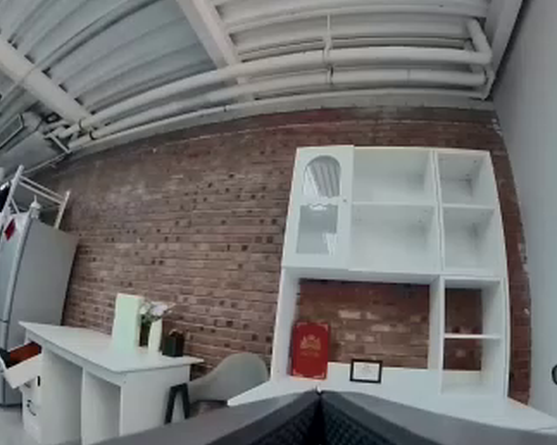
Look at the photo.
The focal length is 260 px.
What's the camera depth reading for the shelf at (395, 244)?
1.30 m
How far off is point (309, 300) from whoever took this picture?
1.39 m
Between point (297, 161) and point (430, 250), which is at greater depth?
point (297, 161)
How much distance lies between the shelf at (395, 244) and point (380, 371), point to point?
0.67 m
